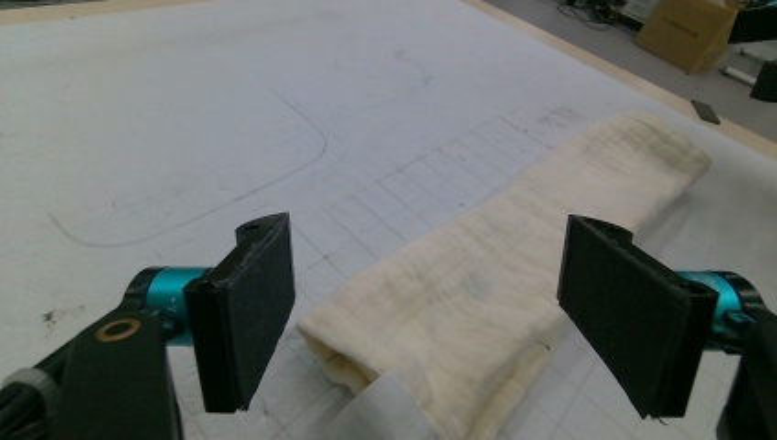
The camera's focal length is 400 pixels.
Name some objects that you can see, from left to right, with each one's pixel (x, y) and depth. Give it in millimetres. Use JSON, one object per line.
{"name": "folded beige cloth", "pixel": [466, 314], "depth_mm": 169}
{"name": "cardboard box", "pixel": [691, 35], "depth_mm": 2335}
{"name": "small black object", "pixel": [706, 112], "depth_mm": 449}

